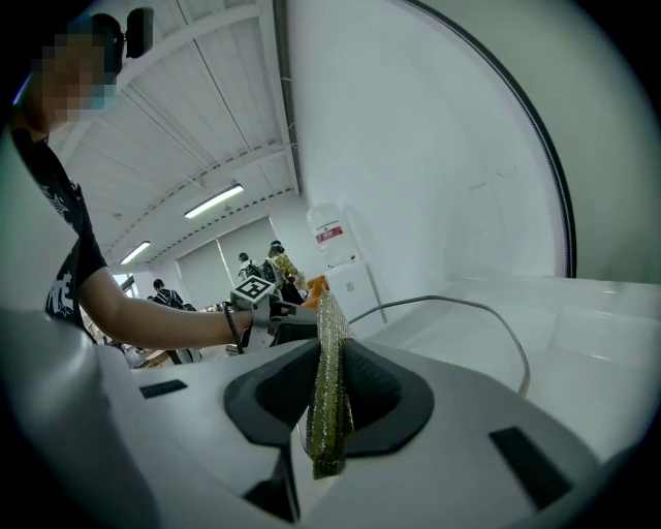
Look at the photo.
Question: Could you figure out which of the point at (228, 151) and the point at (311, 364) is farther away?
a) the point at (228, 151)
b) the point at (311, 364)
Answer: a

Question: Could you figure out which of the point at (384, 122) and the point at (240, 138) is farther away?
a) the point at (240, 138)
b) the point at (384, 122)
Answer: a

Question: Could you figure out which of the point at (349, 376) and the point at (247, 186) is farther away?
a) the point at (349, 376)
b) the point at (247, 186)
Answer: b

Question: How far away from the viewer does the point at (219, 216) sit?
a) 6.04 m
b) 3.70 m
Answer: b

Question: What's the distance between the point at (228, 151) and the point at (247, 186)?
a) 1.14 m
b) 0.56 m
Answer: a

